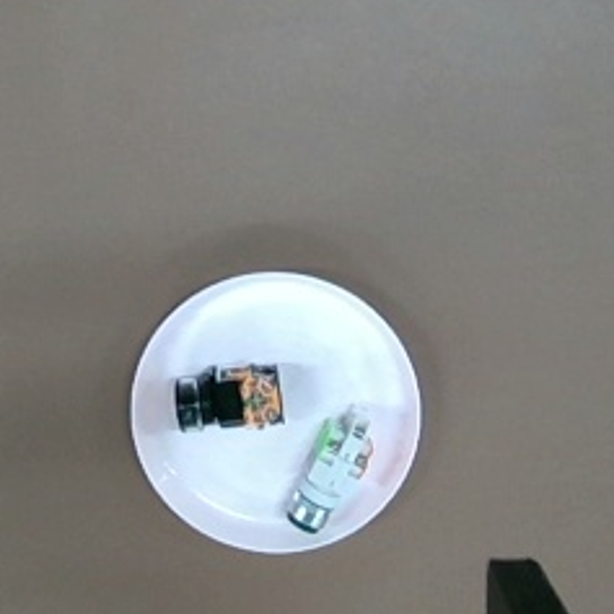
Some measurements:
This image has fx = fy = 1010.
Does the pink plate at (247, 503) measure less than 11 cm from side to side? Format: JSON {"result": false}
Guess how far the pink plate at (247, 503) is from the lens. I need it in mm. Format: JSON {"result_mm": 659}
